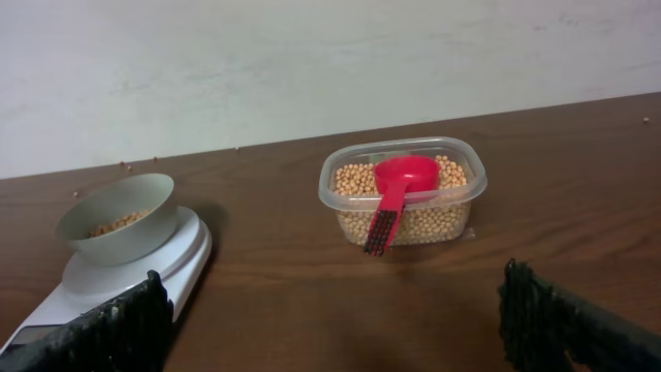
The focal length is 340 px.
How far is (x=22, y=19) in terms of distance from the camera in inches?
21.59

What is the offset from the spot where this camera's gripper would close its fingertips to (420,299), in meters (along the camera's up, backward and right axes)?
(-0.064, -0.193, 0.081)

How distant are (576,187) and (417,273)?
0.226m

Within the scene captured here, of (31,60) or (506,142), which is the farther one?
(31,60)

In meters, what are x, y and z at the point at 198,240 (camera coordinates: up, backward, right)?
(-0.061, -0.364, -0.140)

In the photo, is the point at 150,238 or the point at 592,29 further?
the point at 592,29

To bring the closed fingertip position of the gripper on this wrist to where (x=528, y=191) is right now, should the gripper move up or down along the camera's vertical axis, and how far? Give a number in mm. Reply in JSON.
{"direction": "up", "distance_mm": 26}

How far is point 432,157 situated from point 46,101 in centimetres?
70.2

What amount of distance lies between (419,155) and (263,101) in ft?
1.081

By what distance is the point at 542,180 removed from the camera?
0.402 m

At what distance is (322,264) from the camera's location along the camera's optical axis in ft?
1.132

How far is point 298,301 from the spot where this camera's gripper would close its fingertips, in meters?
0.229

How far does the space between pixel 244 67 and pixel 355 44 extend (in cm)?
19.2

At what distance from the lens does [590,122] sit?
49.9 cm

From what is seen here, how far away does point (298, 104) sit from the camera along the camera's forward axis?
60.1 cm

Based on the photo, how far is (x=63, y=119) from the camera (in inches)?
25.25

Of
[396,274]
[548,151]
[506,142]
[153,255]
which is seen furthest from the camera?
[506,142]

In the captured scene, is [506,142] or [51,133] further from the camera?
[51,133]

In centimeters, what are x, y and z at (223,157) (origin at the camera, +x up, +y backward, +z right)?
(4.9, -62.3, -19.3)

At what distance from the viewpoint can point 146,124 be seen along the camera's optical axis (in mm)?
638

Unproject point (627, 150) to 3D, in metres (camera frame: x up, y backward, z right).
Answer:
(0.043, -0.423, 0.383)

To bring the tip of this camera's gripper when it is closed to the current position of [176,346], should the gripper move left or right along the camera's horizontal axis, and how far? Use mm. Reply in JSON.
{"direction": "left", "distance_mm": 132}

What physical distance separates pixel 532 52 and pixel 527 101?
0.271 feet

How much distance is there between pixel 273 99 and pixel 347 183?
11.54 inches

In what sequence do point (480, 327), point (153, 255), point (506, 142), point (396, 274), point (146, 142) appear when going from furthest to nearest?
point (146, 142)
point (506, 142)
point (153, 255)
point (396, 274)
point (480, 327)

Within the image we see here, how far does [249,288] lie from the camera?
1.094 feet

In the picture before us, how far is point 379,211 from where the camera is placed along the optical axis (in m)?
0.272
